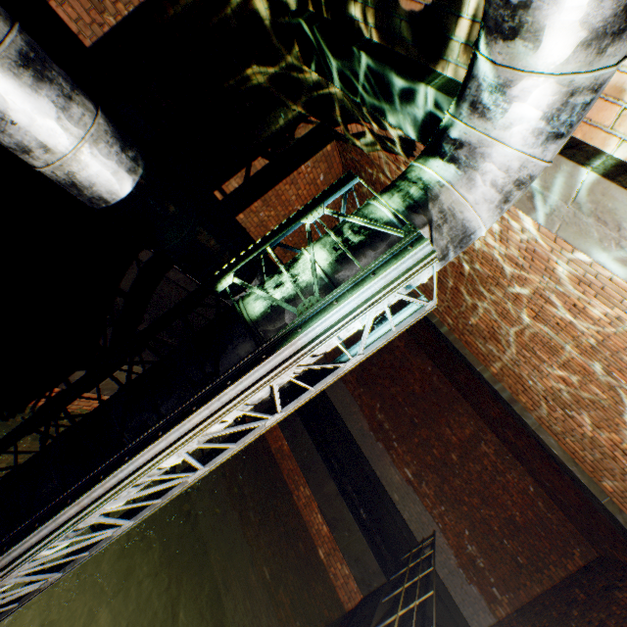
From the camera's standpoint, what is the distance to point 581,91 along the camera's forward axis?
4.44 feet

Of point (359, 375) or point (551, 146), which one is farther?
point (359, 375)

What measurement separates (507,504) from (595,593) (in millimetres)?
2279

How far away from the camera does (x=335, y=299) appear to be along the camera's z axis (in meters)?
1.59

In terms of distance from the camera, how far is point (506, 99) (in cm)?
144

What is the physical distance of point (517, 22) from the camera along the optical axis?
1243 mm

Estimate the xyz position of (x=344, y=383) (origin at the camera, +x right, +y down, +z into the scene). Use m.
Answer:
(1.16, 2.63, 11.78)

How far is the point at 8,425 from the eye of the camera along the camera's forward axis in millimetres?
4188

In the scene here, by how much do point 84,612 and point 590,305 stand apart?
10.2 m

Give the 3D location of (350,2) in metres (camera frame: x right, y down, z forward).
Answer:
(0.32, -2.71, 2.74)

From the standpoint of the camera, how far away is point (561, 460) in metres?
5.14

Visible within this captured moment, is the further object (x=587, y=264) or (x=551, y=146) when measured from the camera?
(x=587, y=264)

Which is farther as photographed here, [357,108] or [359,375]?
[359,375]

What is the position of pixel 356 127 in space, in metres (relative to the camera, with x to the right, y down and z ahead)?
(0.60, -2.63, 4.45)

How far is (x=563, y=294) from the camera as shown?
3.15m

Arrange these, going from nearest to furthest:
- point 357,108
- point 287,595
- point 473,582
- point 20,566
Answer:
1. point 20,566
2. point 357,108
3. point 287,595
4. point 473,582

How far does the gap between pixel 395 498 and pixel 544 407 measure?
657 cm

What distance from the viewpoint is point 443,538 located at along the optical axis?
29.9 feet

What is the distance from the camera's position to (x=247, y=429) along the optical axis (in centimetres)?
230

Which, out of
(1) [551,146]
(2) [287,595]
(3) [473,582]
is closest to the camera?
(1) [551,146]

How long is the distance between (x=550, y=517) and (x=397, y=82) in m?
11.1

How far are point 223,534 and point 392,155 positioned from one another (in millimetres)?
10431

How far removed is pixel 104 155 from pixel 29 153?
0.41m
